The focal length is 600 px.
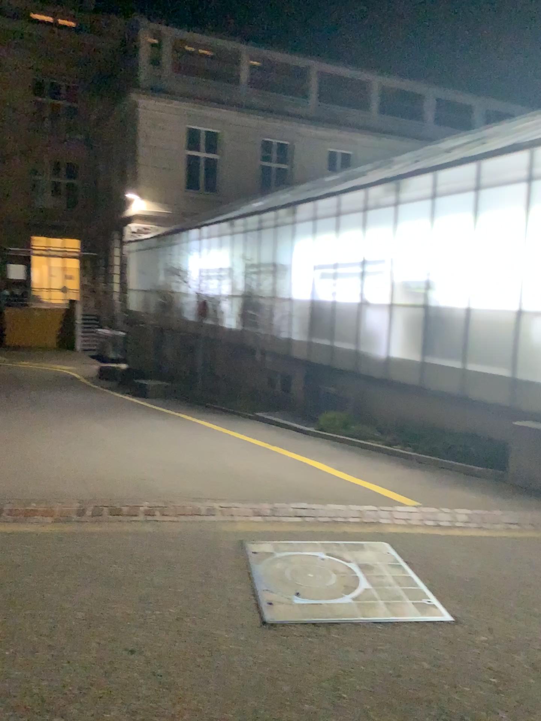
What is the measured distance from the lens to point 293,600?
136 inches

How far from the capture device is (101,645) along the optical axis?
2.93 m

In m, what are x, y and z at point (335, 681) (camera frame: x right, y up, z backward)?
(0.30, -1.51, -2.75)

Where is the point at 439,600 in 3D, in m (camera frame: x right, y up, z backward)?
(1.02, -1.48, -3.59)

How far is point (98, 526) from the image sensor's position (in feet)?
14.3

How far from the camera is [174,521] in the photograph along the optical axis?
4555mm

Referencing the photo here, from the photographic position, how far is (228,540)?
4.27 m

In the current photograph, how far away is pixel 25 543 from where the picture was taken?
4012 mm

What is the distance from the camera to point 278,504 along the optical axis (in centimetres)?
498

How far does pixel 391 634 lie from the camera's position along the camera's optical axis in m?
3.17

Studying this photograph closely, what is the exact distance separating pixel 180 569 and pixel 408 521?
1.99 meters

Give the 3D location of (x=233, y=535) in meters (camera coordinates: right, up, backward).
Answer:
(-0.26, -1.34, -4.38)

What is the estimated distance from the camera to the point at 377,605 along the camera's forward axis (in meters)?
3.45

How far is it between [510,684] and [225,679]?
4.37ft
